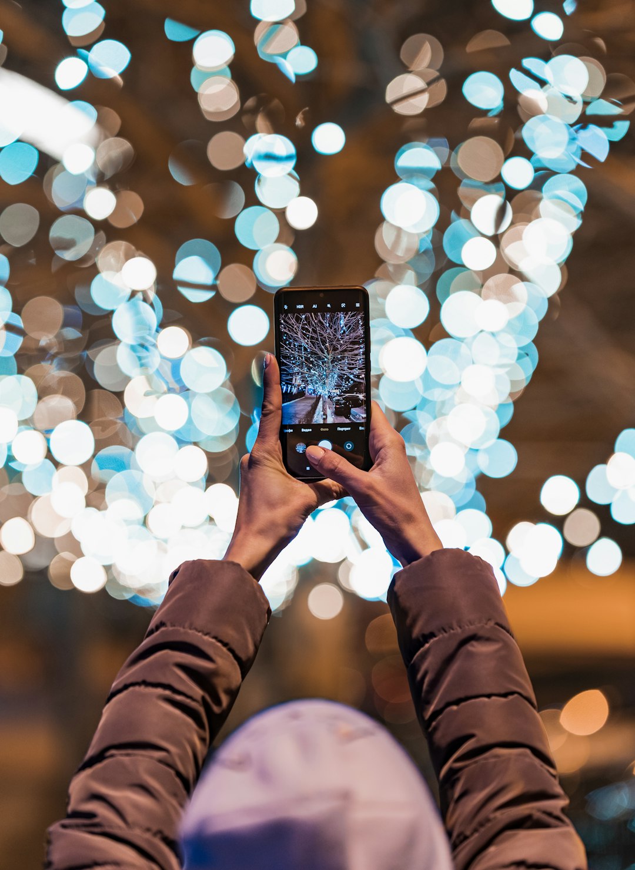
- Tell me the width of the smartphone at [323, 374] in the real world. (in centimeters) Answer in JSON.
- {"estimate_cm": 7}
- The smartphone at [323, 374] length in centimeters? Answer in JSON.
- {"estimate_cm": 15}
